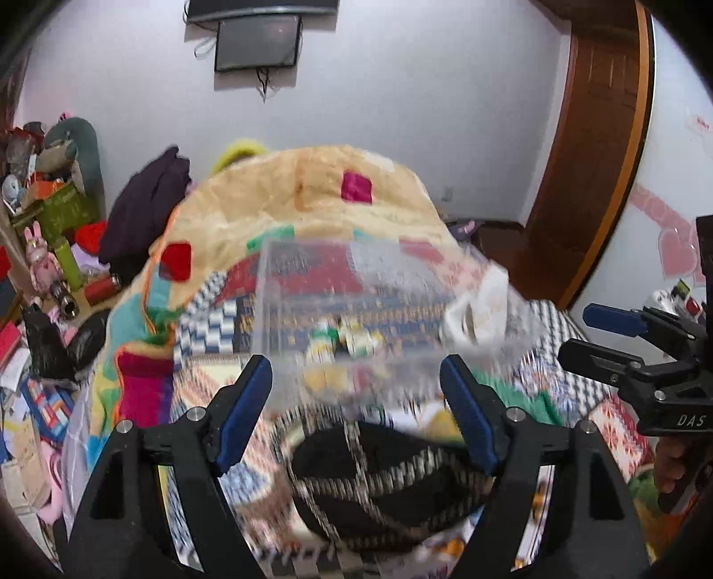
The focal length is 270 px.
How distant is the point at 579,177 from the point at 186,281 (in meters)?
2.29

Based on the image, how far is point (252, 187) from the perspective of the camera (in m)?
0.61

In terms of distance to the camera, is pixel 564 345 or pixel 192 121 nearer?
pixel 564 345

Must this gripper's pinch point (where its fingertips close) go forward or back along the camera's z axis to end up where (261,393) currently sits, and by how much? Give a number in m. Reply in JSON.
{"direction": "back", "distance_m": 0.035}

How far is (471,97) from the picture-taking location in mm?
1295

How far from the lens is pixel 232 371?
0.22m

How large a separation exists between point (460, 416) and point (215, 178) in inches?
30.46

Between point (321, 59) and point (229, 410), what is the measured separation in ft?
4.98

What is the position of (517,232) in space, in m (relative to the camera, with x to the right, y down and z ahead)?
(1.445, -0.498, 2.122)

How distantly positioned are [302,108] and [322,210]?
0.96 meters

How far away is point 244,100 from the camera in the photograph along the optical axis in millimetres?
1055

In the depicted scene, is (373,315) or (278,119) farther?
(278,119)

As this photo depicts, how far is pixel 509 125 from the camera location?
1.47 meters

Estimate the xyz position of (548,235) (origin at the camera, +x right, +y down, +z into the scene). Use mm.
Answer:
(1540, -416, 1775)

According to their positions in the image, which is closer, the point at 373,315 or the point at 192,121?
the point at 373,315

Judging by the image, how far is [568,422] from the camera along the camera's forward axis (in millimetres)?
212

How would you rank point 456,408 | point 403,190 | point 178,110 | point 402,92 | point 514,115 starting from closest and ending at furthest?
point 456,408 < point 403,190 < point 178,110 < point 402,92 < point 514,115

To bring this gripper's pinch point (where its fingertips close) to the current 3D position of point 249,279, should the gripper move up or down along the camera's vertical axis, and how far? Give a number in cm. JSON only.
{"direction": "up", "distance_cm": 4.5}

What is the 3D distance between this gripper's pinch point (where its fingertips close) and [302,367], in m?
0.04

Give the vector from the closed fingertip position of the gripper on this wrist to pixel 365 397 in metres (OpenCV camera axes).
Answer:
(0.007, 0.053, 0.075)

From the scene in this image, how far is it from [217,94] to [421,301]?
55.57 inches

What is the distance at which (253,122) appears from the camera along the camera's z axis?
1.15 meters

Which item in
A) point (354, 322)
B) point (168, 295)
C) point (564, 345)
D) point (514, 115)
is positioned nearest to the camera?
point (564, 345)

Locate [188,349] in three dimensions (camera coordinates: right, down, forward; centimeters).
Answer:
(-17.5, 6.5, 24.0)

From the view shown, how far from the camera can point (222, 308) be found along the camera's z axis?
0.28m

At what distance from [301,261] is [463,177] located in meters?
1.72

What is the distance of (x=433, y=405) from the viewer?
0.23 meters
